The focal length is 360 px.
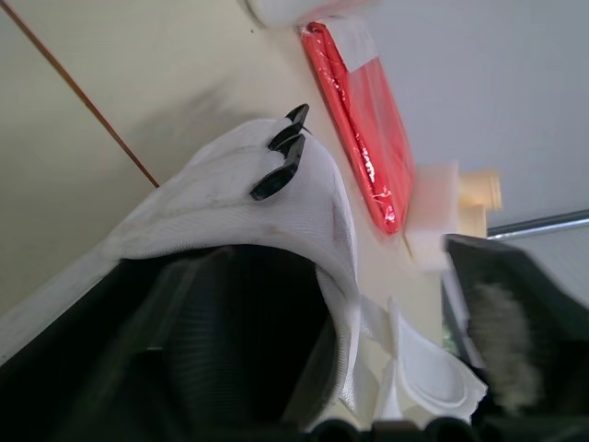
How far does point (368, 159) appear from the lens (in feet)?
1.159

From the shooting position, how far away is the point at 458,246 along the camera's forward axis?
0.313 feet

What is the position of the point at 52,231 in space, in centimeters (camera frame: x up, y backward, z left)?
(-0.1, -10.7, 7.2)

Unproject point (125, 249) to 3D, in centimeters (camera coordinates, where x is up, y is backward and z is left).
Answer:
(-0.6, -9.1, 4.2)

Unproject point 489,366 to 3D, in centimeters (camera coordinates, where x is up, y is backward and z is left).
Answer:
(-3.1, -8.0, -4.3)

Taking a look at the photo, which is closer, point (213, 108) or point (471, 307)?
point (471, 307)

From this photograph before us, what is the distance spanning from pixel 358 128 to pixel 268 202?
0.854 feet

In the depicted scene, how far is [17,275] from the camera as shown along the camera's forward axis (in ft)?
0.314

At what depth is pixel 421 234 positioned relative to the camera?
0.440m

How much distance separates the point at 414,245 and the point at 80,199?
40.2 cm

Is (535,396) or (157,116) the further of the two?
(157,116)

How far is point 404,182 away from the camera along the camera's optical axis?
0.439m

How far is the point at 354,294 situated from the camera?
10.0cm

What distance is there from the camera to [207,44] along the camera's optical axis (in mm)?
189

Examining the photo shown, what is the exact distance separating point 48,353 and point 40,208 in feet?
0.193

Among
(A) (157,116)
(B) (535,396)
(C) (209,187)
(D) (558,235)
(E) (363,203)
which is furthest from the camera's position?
(D) (558,235)

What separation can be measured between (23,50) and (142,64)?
0.151ft

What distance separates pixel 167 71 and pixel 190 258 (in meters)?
0.115

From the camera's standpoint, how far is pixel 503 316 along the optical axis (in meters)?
0.074

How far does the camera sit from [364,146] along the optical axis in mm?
346

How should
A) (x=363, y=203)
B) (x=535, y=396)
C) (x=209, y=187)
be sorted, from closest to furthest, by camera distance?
(x=535, y=396) < (x=209, y=187) < (x=363, y=203)

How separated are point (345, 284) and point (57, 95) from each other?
0.110 m

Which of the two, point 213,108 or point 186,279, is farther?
point 213,108
